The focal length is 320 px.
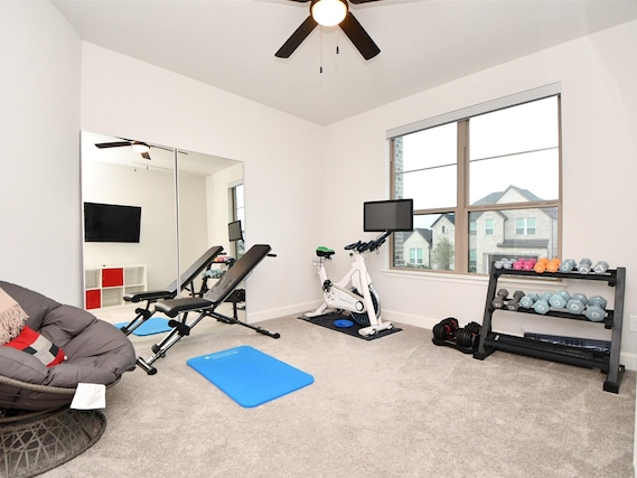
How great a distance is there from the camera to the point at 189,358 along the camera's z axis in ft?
9.05

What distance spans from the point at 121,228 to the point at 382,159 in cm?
313

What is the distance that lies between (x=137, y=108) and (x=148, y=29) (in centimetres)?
75

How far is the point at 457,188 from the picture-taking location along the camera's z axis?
11.9 feet

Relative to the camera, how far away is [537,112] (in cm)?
312

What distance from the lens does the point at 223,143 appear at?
12.4 feet

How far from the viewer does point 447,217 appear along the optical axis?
3.73m

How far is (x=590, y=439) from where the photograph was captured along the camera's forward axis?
1684mm

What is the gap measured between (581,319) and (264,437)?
2459 millimetres

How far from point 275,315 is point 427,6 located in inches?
142

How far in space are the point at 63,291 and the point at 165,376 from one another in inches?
42.1

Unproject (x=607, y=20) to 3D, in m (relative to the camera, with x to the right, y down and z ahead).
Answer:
(2.29, -1.74, 2.58)

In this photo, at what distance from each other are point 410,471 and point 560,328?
7.54 feet

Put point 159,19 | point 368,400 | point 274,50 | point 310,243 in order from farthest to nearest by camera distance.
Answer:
point 310,243
point 274,50
point 159,19
point 368,400

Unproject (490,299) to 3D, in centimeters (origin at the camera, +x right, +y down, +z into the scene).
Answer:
(155, 54, 289)

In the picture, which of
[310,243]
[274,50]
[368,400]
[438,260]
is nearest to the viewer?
[368,400]

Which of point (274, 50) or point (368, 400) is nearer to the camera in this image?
point (368, 400)

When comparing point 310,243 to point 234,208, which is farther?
point 310,243

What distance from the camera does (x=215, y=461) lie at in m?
1.50

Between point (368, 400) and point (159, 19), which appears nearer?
point (368, 400)

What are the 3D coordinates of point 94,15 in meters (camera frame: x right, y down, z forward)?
(-1.76, -1.75, 2.44)

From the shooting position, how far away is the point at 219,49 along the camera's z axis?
292cm

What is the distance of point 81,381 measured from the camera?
1.45 meters
